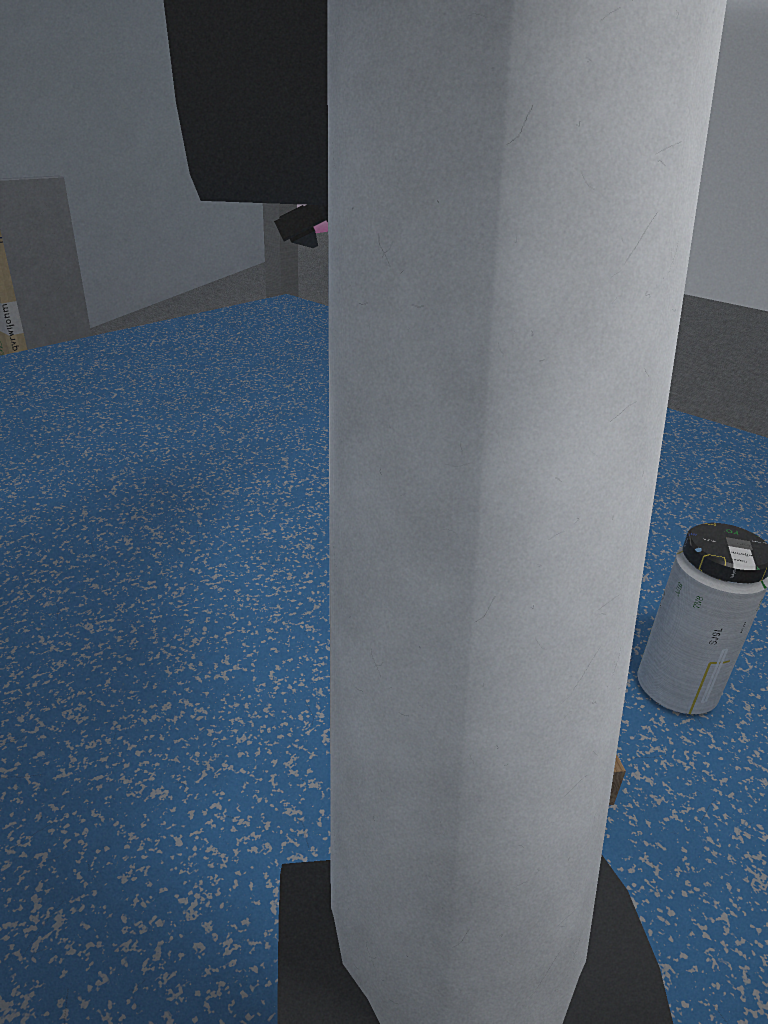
Operator: From the viewpoint of this shot, is the jar @ (704, 617) under 12 inches away? Reply YES or NO.
Robot: NO.
Operator: The surface at (590, 723) is how far from the camera?
Robot: The surface at (590, 723) sits about 6.3 inches away.
Operator: What is the distance between the camera and the surface at (116, 901)?
Robot: About 15.4 inches from the camera.
Operator: What's the z-distance of the surface at (442, 409) from the camera?
Robot: 5.3 inches from the camera.
